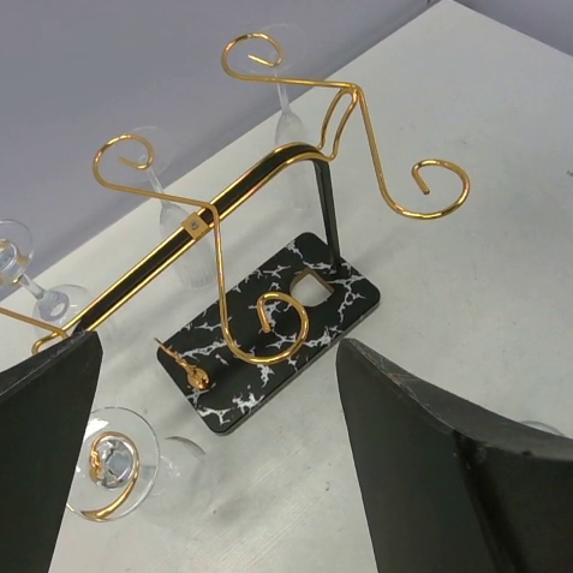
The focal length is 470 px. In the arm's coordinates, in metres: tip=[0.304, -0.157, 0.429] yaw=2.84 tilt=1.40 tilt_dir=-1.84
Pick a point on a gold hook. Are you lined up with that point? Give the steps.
Gold hook: pixel (345, 89)
Where the gripper would land if lowered vertically: (301, 495)
Offset right in the picture: about 0.068 m
Offset up in the picture: about 0.263 m
Picture right, in the arm's axes = (cos(yaw), sin(yaw)) = (cos(2.84), sin(2.84)) = (-0.955, 0.297)
Picture up, in the arm's axes = (-sin(yaw), cos(yaw)) = (-0.297, -0.955)
Move = offset right * picture right + offset up * picture up = 0.068 * (-0.955, 0.297) + 0.263 * (-0.297, -0.955) = (-0.143, -0.231) m
New position = tip + move = (0.304, -0.157) + (-0.143, -0.231) = (0.161, -0.388) m
Distance to move = sqrt((-0.143)^2 + (-0.231)^2) = 0.272 m
Lined up (within 0.02 m)? 0.272 >= 0.02, so no
